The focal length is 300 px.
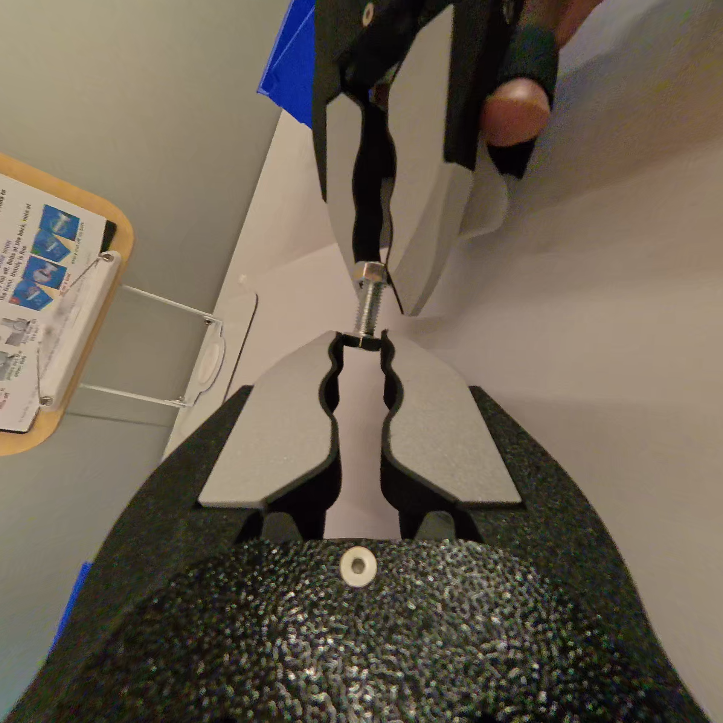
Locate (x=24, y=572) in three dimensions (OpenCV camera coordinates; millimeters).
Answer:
(-454, 285, 409)

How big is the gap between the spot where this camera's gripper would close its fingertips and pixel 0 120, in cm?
60.4

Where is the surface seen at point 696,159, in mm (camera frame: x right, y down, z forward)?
(134, -81, 122)

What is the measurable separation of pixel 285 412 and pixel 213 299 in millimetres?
556

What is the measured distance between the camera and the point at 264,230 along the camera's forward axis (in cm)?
48.9

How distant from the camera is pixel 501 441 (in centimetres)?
7.8

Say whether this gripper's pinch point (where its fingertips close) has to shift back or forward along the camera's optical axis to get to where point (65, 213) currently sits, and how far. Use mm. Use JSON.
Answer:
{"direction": "forward", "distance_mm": 222}

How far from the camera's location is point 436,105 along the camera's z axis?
0.10 metres

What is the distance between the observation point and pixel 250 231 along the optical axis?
54.1 centimetres

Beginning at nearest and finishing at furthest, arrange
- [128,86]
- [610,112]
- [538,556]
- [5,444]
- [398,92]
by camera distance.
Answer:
[538,556], [398,92], [610,112], [5,444], [128,86]

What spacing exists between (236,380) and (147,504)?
0.34 meters

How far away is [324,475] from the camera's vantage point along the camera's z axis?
70 mm

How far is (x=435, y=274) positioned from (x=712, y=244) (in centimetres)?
10.0

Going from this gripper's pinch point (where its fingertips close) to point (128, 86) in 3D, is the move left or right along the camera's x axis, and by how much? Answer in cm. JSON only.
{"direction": "left", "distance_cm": 36.7}

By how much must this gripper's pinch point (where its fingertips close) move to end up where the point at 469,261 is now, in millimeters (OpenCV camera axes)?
(66, -51, 42)

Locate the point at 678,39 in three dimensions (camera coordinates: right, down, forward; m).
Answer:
(0.146, -0.148, 0.139)

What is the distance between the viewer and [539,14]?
9.9 cm

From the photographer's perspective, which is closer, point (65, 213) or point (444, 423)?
point (444, 423)

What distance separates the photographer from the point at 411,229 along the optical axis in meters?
0.11

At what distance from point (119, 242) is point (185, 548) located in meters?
0.49

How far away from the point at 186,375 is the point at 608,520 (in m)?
0.58

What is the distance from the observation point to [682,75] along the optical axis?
0.13m

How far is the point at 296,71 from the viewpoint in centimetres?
28.6

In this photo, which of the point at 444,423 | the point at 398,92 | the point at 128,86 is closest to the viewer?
the point at 444,423

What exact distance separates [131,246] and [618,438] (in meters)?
0.54

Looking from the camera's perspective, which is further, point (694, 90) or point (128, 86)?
point (128, 86)

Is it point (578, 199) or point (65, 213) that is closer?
point (578, 199)
